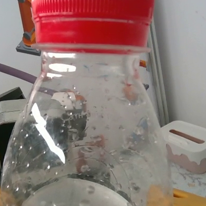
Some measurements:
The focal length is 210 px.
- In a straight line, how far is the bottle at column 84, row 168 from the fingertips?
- 30 millimetres.
